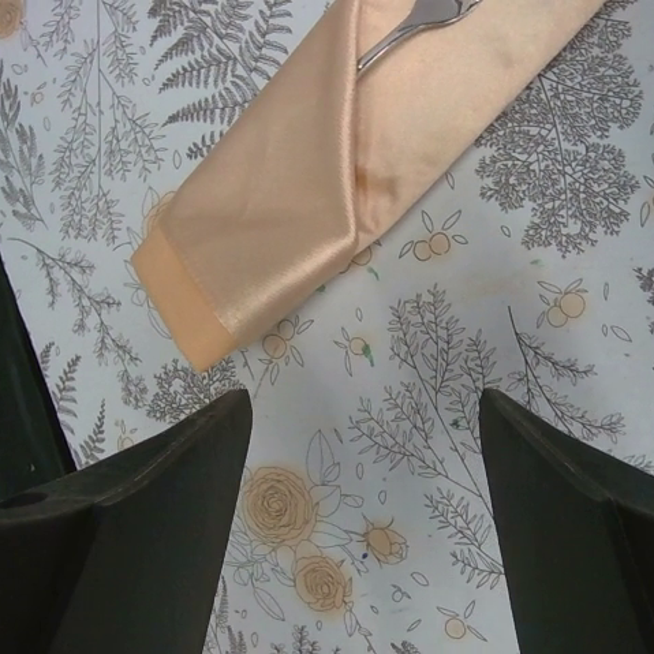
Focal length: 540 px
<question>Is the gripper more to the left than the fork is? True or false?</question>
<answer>true</answer>
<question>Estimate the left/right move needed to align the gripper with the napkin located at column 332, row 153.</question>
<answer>0.014 m left</answer>
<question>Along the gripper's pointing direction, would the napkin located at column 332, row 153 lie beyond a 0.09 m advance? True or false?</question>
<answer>true</answer>
